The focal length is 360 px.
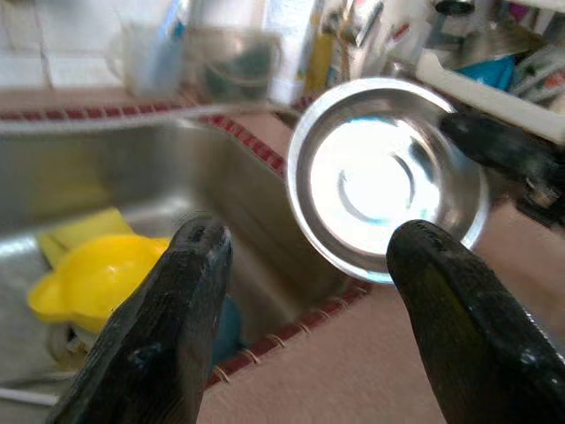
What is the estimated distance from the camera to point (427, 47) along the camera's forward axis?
751mm

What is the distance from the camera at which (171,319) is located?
0.200 ft

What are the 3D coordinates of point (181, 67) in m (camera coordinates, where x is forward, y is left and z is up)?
(0.440, 0.131, 0.177)

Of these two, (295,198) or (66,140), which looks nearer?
(295,198)

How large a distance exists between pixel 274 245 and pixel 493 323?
0.366m

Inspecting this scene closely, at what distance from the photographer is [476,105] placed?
0.677 metres

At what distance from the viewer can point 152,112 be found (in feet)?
1.391

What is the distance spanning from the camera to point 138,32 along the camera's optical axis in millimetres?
401

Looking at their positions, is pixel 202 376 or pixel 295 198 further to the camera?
pixel 295 198

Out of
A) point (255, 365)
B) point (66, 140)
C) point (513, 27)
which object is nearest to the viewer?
point (255, 365)

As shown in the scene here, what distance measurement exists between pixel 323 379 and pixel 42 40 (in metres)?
0.438

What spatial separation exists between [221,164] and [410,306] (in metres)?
0.393

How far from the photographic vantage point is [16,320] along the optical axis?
1.135ft

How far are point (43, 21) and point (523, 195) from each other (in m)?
0.477

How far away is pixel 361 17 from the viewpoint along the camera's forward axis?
1.982 feet

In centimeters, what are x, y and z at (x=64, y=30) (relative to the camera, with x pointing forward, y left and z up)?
(38.9, 24.5, 19.8)

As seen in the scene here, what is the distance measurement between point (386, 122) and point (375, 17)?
397 mm

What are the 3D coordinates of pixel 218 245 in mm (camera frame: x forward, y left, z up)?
(86, 17, -8)

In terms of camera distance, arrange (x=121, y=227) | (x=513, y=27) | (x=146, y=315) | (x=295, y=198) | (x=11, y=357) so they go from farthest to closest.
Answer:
(x=513, y=27) → (x=121, y=227) → (x=11, y=357) → (x=295, y=198) → (x=146, y=315)

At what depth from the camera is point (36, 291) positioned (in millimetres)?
318

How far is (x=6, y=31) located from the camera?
36.1 centimetres

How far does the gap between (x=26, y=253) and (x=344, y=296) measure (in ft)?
1.165

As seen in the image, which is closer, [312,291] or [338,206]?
[338,206]
